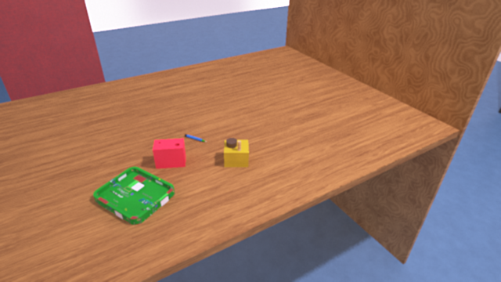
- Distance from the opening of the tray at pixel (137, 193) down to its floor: 1.4 centimetres
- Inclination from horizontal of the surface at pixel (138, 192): 0°
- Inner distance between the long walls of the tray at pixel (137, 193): 13.5 centimetres
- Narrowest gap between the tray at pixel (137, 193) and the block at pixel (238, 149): 17.4 centimetres
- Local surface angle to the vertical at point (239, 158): 0°
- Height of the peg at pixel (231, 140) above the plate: 1.7 centimetres
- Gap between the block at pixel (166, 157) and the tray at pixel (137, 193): 4.1 centimetres
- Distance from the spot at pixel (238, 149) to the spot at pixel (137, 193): 31.5 centimetres
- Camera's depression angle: 35°
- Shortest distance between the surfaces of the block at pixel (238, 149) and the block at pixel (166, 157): 12.1 centimetres
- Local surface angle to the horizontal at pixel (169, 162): 90°
